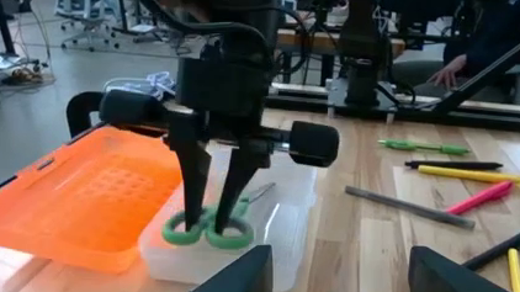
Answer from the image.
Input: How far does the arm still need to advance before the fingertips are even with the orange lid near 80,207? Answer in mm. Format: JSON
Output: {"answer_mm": 270}
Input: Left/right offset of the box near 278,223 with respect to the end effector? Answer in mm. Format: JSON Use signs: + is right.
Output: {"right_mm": -43}
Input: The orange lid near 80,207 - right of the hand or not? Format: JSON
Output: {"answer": false}
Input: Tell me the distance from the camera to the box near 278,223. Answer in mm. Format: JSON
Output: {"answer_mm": 405}
